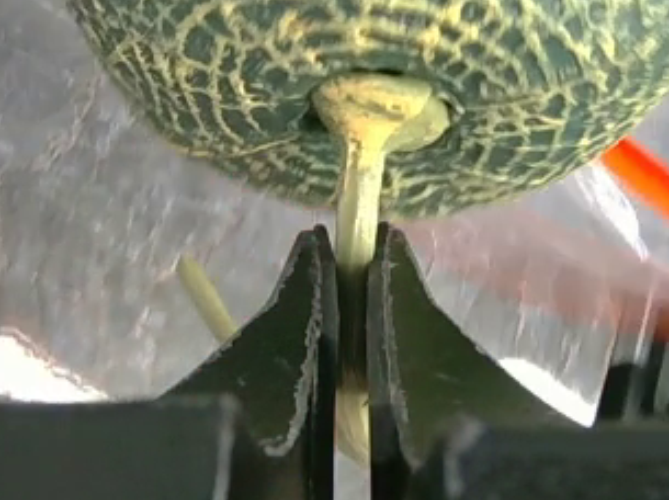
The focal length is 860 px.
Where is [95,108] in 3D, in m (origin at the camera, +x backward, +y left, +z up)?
(-0.347, 0.097, 0.058)

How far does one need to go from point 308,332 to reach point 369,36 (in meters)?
0.043

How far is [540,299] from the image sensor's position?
0.473m

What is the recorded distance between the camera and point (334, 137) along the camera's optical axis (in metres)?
0.132

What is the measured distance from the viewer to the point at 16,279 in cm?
31.9

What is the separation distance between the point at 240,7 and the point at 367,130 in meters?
0.025

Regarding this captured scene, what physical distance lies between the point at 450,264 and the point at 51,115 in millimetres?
207

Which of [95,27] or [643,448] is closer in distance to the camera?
[643,448]

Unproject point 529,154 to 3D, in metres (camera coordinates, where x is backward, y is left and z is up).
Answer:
(-0.134, -0.031, 0.015)

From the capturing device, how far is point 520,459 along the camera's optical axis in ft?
0.113

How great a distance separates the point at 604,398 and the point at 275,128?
1.347 feet

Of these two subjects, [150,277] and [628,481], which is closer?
[628,481]

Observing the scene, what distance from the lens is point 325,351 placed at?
0.095 meters

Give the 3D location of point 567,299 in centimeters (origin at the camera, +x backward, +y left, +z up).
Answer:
(-48.5, -13.0, -2.7)

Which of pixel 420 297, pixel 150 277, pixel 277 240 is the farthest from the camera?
pixel 277 240

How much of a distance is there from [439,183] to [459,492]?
112mm

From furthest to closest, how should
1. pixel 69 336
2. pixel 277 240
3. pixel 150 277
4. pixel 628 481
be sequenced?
pixel 277 240 > pixel 150 277 > pixel 69 336 > pixel 628 481

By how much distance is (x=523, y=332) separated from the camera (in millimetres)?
466

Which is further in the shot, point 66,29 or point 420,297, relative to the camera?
point 66,29

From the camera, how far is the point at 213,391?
0.084 m

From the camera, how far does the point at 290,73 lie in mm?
126

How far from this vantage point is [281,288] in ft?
0.377

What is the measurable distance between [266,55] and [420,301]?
0.043 m
